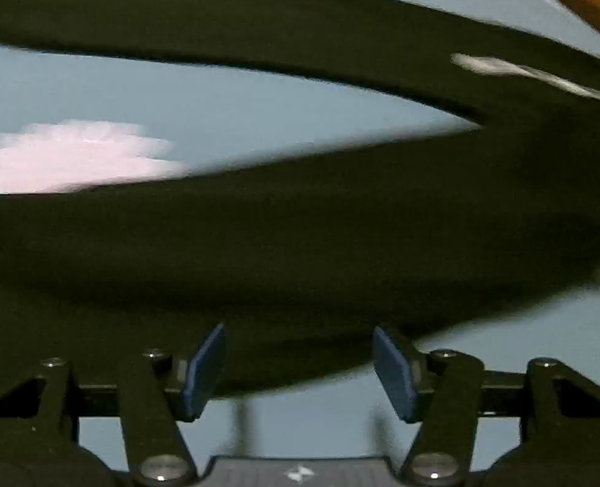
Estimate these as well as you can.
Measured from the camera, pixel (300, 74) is 36 cm away.
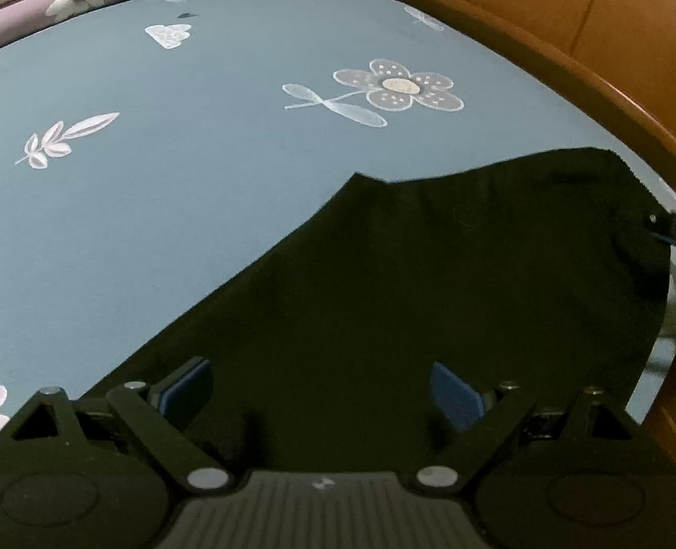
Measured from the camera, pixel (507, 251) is 27 cm away.
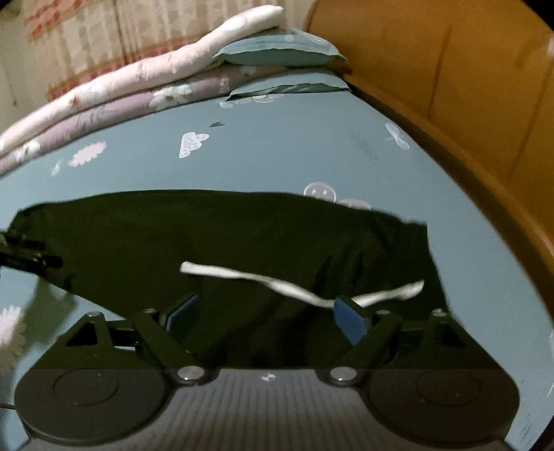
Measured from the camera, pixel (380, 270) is 27 cm away.
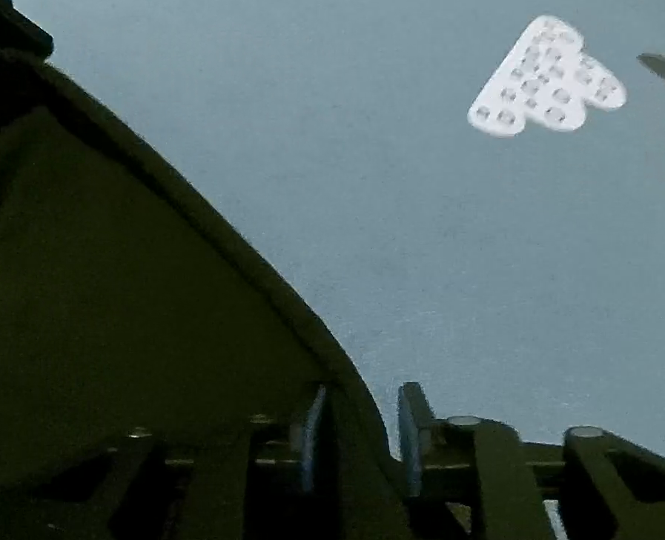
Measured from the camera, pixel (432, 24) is 30 cm away.
